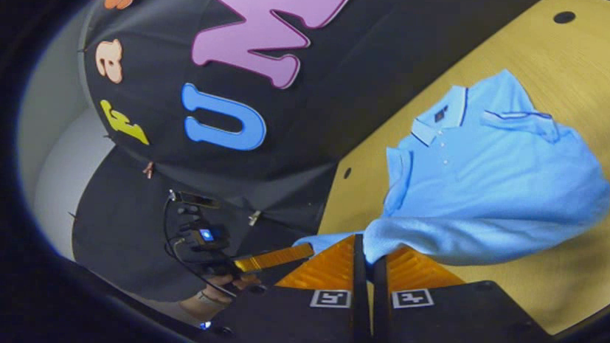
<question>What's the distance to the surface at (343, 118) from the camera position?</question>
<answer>In this image, the depth of the surface at (343, 118) is roughly 647 mm.</answer>
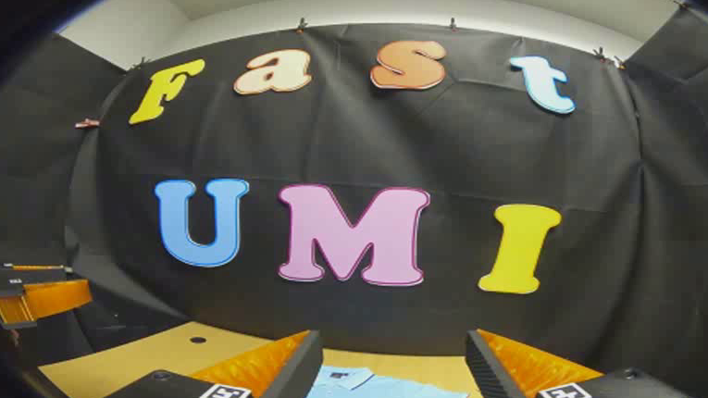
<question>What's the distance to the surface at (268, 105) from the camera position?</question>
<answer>In this image, the depth of the surface at (268, 105) is roughly 702 mm.</answer>
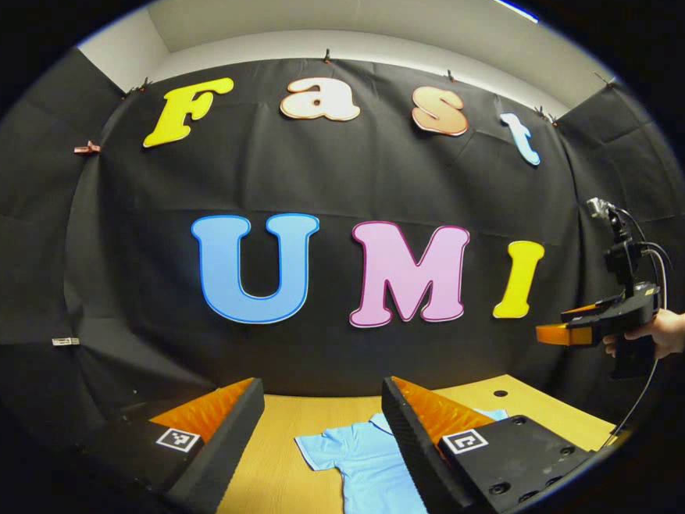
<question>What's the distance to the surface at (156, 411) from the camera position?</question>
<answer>In this image, the depth of the surface at (156, 411) is roughly 525 mm.</answer>
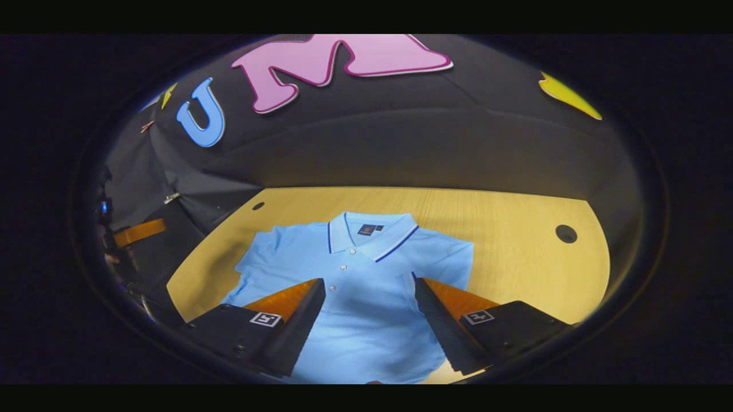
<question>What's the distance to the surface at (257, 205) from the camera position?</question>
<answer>In this image, the depth of the surface at (257, 205) is roughly 553 mm.</answer>
